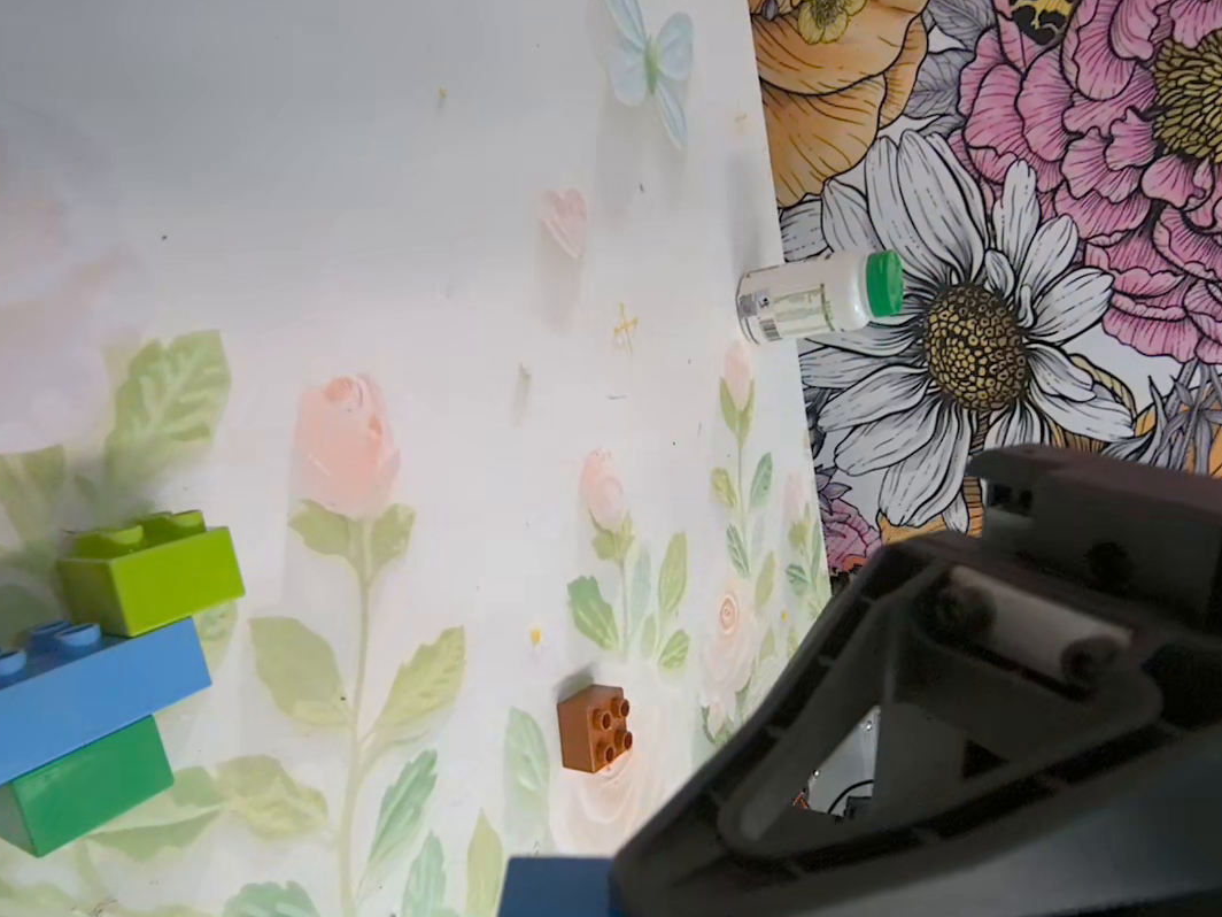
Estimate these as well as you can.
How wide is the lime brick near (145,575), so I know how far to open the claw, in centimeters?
2.7
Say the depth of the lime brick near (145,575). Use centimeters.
20.0
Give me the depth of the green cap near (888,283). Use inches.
19.9
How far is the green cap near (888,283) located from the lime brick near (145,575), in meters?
0.451
